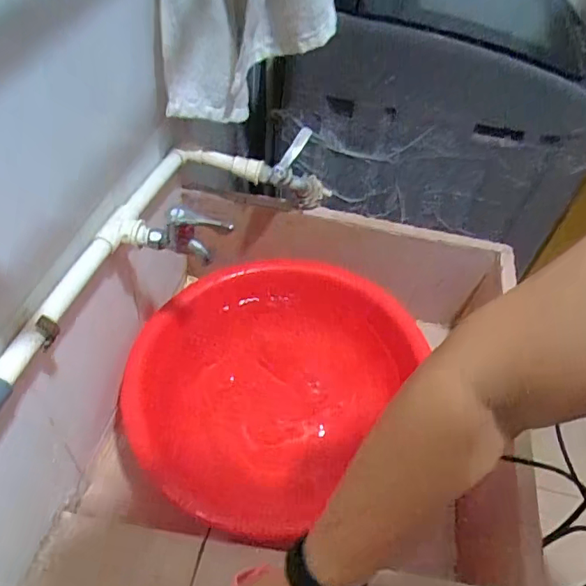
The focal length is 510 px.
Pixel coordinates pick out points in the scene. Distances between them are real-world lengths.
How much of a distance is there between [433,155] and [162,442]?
659 millimetres

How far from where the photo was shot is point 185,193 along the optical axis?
2.547ft

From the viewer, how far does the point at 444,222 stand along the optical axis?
1.019 m

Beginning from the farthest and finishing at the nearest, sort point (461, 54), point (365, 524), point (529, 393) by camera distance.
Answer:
1. point (461, 54)
2. point (365, 524)
3. point (529, 393)

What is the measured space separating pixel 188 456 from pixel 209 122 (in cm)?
41.4

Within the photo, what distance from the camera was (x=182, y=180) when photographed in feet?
2.476

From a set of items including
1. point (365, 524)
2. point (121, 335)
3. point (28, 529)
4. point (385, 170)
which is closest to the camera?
point (365, 524)

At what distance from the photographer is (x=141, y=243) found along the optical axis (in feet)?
1.765

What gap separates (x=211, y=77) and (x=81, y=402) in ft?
1.401

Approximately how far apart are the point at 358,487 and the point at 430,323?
536 millimetres

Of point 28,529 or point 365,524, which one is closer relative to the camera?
point 365,524

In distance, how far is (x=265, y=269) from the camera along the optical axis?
0.755 metres

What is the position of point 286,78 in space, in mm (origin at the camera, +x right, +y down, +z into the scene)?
(-10, -308, 731)

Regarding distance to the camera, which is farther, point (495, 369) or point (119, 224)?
point (119, 224)

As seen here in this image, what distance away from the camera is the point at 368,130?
0.922 meters

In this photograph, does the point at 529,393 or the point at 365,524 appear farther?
the point at 365,524

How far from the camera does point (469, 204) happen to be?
0.960m

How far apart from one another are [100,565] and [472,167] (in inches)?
32.26

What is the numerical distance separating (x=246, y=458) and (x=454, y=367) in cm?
40.9

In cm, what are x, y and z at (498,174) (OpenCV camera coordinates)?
(36.5, -21.2, 90.7)

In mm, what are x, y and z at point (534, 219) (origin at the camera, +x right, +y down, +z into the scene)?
(468, -142, 987)

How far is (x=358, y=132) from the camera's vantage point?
3.000ft

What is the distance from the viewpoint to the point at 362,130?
90.9 centimetres
